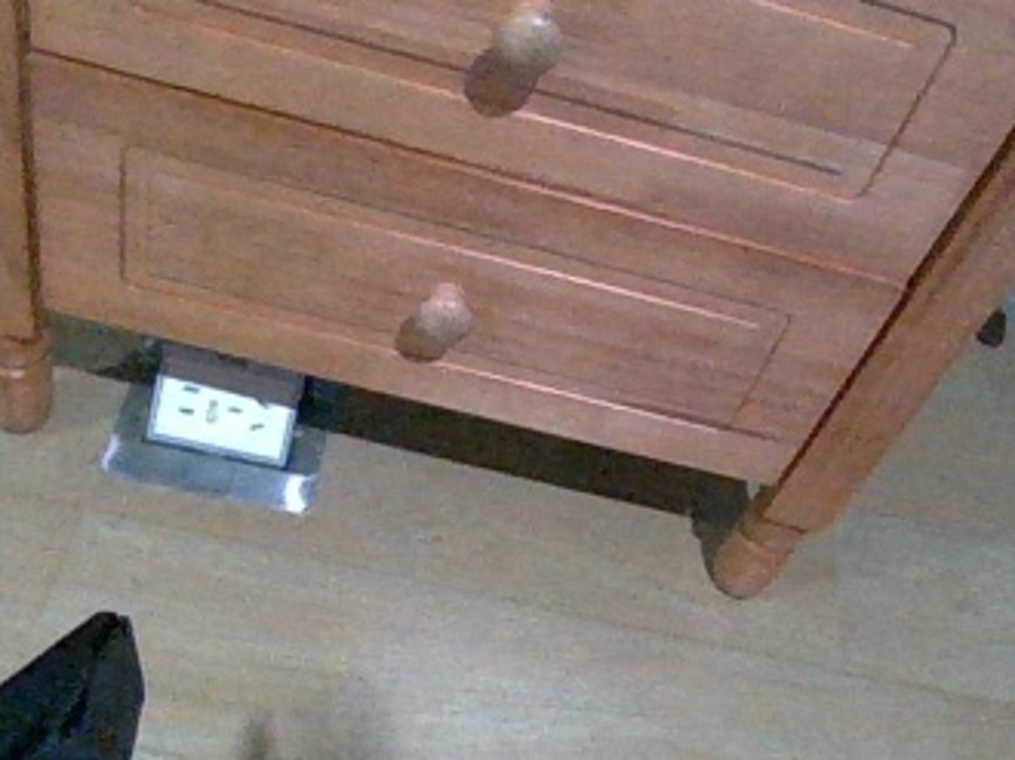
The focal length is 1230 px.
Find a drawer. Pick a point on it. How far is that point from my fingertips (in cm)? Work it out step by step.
Where the fingertips would meet: at (620, 670), depth ≈ 10.2 cm
Drawer: at (229, 226), depth ≈ 52.3 cm
Forward = object depth - fingertip depth = 52.3 - 10.2 = 42.1 cm
Right of the fingertips ≈ -13.0 cm
Down from the fingertips ≈ -10.0 cm
Total distance = sqrt(forward^2 + right^2 + down^2) = sqrt(42.1^2 + (-13.0)^2 + (-10.0)^2) = 45.2 cm
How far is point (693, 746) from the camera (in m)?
0.65
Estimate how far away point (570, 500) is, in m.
0.74
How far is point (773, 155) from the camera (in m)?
0.47
